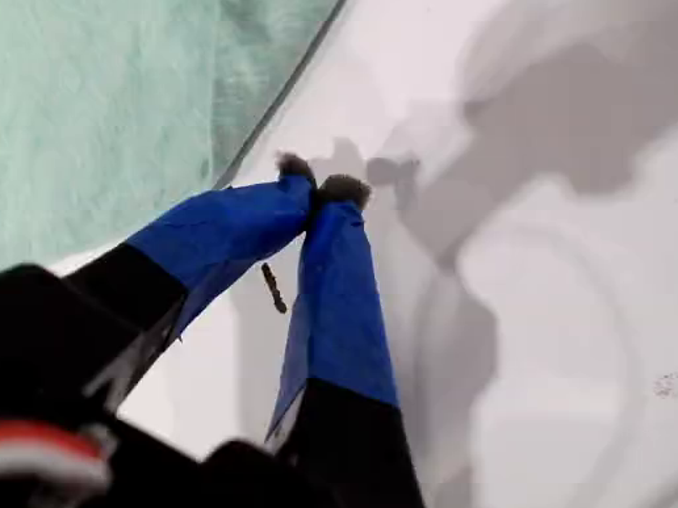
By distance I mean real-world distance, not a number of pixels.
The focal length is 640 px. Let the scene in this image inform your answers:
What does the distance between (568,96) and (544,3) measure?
0.089ft

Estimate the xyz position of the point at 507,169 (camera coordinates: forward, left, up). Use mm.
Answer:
(195, -50, 25)

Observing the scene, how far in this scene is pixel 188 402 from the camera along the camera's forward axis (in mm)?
249

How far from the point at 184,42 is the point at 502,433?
0.554 feet

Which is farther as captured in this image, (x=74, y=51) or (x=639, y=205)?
(x=74, y=51)

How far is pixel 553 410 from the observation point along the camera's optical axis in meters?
0.20

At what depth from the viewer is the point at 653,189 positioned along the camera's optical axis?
0.593ft

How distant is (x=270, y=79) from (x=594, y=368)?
0.435ft

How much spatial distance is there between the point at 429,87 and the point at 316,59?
0.04m

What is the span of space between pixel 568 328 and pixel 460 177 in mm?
55

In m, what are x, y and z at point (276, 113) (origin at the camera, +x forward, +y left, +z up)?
(0.221, 0.022, 0.049)

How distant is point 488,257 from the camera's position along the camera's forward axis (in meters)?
0.20

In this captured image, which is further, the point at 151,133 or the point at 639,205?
the point at 151,133

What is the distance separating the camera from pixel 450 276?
204mm

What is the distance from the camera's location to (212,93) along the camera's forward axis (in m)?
0.21

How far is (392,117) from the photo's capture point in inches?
8.11

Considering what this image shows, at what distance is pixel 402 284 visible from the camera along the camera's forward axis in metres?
0.21

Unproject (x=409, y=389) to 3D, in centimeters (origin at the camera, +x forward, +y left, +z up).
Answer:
(21.3, -2.3, -4.5)

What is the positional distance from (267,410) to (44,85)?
157 millimetres

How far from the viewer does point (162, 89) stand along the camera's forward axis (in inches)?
9.23
